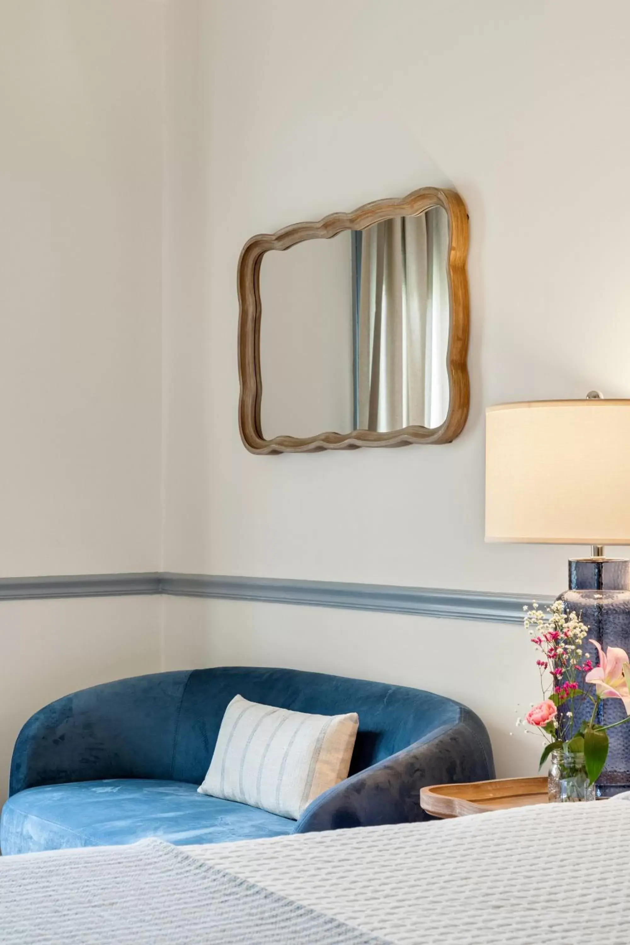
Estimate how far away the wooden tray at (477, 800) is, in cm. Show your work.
Opposite edges: (420, 804), (548, 791)
Real size ≈ 26.3 cm
Apparent size = √((548 − 420)² + (804 − 791)²) = 129 px
Focal length ≈ 1090 px
Depth = focal length × real size ÷ apparent size = 1090 × 26.3 ÷ 129 = 222.2 cm
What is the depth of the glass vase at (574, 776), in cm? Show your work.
Opposite edges: (572, 752), (571, 802)
Real size ≈ 9.2 cm
Apparent size = √((572 − 571)² + (802 − 752)²) = 50 px
Depth = focal length × real size ÷ apparent size = 1090 × 9.2 ÷ 50 = 200.6 cm
